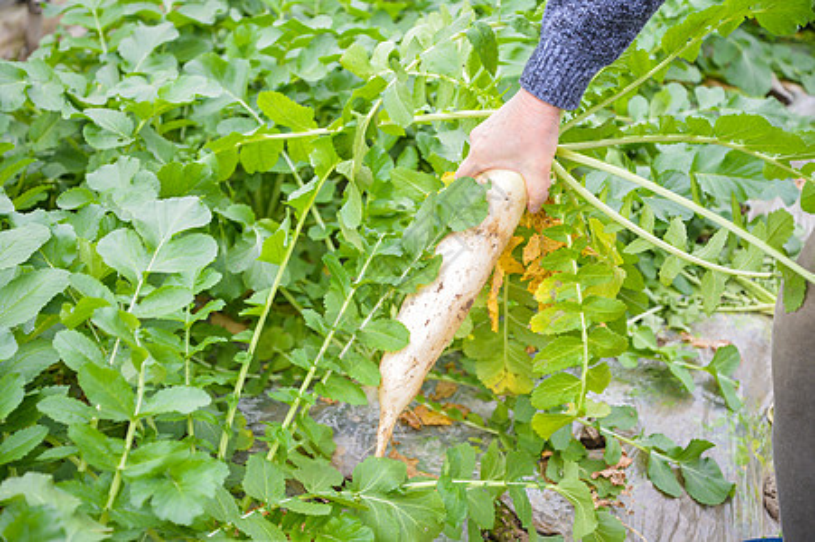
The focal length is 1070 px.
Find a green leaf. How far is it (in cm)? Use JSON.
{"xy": [181, 488], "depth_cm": 82.9}
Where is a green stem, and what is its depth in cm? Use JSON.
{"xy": [262, 320], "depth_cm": 106.7}
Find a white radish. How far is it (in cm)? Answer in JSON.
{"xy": [449, 300], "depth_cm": 106.2}
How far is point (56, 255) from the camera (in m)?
1.03
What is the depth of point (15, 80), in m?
1.25
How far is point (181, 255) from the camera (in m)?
0.99
